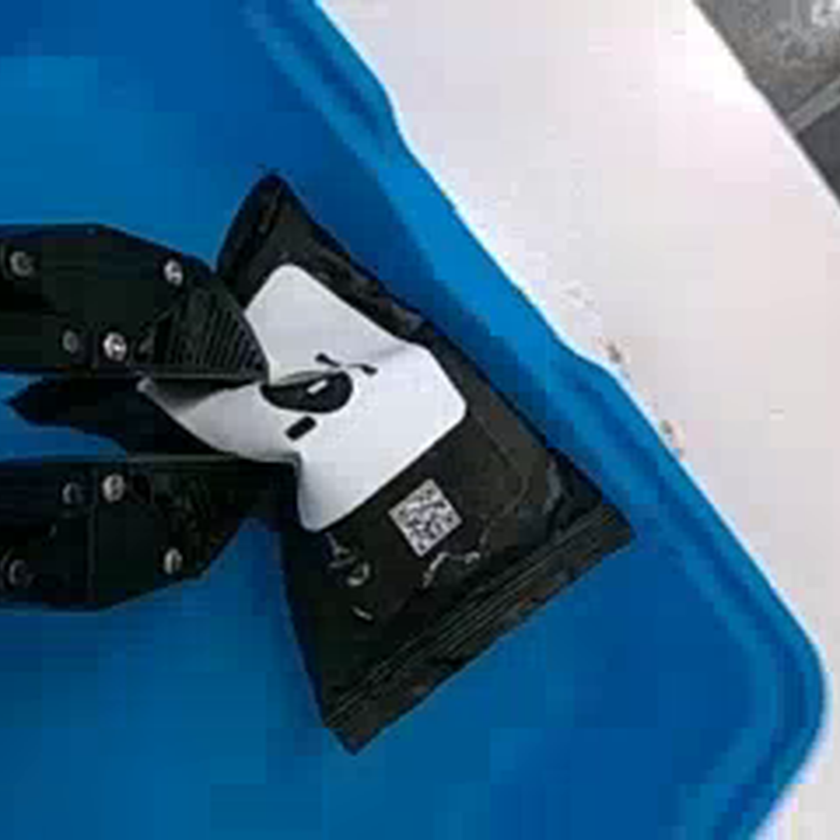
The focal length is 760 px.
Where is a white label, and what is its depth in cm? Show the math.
Position in the image: (358, 407)
Edge pixels: (256, 334), (383, 484)
Size in the image = sqrt((383 - 256)**2 + (484 - 334)**2) = 197 px
Real size ~ 4.4 cm
Depth = focal length * real size / size in the image = 760 * 4.4 / 197 = 17.0 cm
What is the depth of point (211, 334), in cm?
15.5
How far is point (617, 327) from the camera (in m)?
0.29
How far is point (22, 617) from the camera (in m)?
0.20
